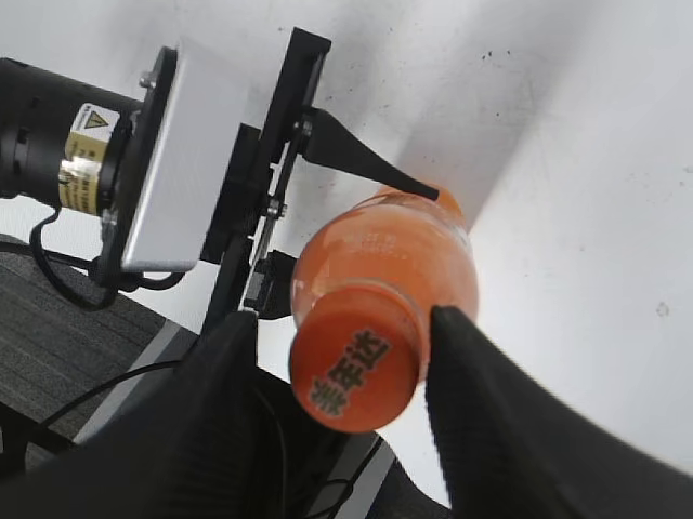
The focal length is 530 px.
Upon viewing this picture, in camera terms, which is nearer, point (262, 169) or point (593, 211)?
point (262, 169)

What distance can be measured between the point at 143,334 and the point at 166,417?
132.2cm

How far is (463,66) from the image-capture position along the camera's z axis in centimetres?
33.2

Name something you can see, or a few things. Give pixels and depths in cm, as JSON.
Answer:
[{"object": "cap", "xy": [356, 373], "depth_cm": 11.0}]

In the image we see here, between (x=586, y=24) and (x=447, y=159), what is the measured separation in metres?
0.11

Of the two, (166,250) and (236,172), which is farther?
(236,172)

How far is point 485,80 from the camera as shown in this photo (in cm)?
33.1

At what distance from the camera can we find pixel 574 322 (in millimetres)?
341

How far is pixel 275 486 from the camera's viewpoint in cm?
54.1

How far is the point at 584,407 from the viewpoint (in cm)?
34.7

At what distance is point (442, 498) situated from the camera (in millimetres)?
378

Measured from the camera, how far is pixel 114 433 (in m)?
0.07

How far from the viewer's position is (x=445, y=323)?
107 millimetres

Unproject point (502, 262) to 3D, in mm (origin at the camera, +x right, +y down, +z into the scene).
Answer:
(99, 14, 344)

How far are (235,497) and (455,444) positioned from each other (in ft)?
0.14

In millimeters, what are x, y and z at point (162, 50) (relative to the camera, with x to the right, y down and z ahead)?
(-60, -61, 173)

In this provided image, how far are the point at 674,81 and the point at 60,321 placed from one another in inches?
56.03

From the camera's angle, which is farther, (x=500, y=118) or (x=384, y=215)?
(x=500, y=118)
